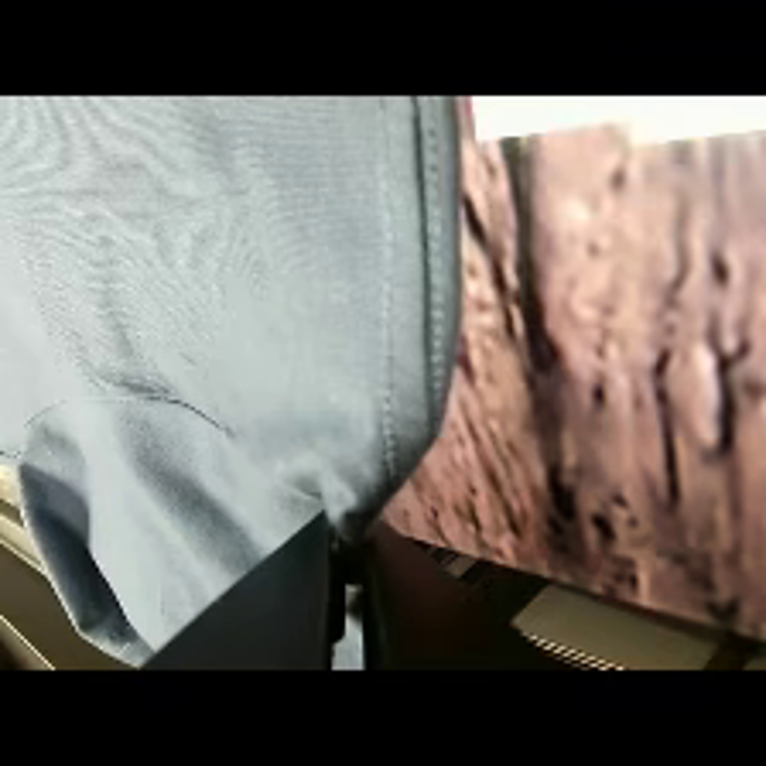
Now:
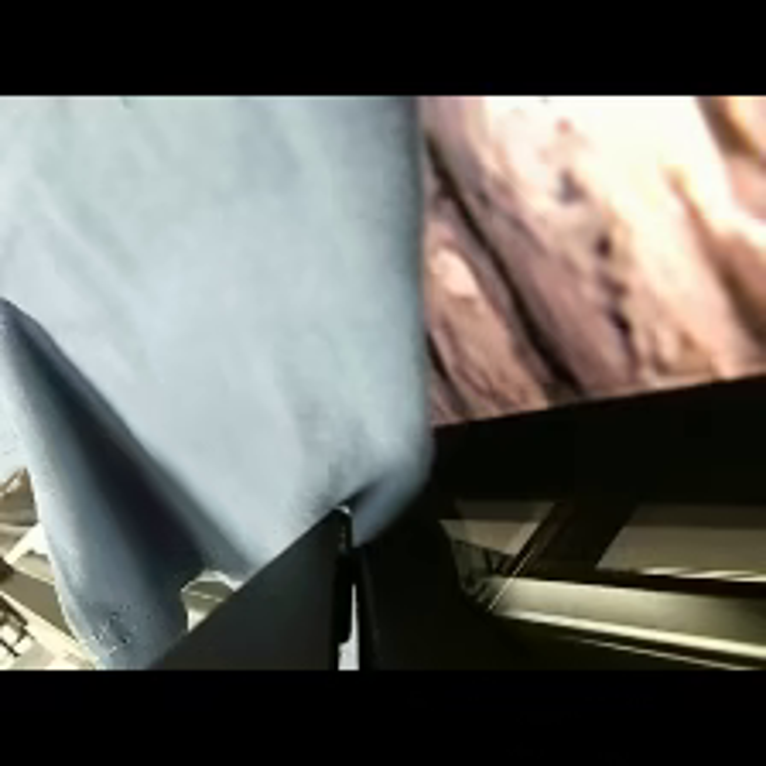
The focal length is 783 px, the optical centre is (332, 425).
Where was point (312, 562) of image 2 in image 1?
on the gripper
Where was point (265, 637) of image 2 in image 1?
on the gripper
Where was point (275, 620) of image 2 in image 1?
on the gripper
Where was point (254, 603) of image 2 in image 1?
on the gripper
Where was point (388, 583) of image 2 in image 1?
on the gripper
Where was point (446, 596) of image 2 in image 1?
on the gripper
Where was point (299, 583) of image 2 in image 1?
on the gripper
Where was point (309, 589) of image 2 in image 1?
on the gripper
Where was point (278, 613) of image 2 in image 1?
on the gripper
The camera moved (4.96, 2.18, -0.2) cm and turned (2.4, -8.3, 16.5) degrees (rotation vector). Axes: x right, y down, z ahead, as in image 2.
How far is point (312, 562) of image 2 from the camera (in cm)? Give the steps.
Same point in image 1: it moves with the camera, so can't triangulate
Estimated depth ≈ 15.7 cm
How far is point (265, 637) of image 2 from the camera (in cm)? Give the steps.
Same point in image 1: it moves with the camera, so can't triangulate
Estimated depth ≈ 12.8 cm
